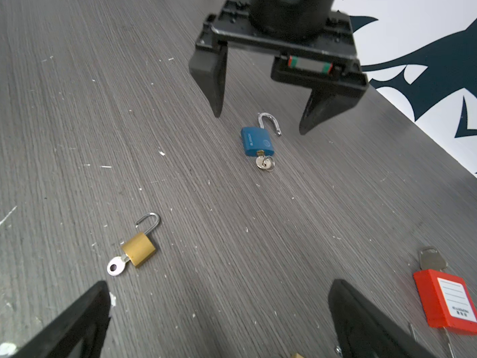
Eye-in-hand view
Wedging a spacer between the brass padlock at pixel (139, 249) and the blue padlock at pixel (255, 136), should it be placed just right or left of the brass padlock at pixel (139, 249) in the image?
right
If a vertical line is drawn on the image halfway between the blue padlock at pixel (255, 136) and the brass padlock at pixel (139, 249), is the blue padlock at pixel (255, 136) to its right or left?
right
Judging sizes from this photo as if everything were the same distance away, would you overestimate or underestimate the size of the blue padlock at pixel (255, 136) relative to the brass padlock at pixel (139, 249)?
underestimate
Judging sizes from this photo as if everything were the same distance away, would you overestimate or underestimate the size of the blue padlock at pixel (255, 136) relative to the brass padlock at pixel (139, 249)?
underestimate
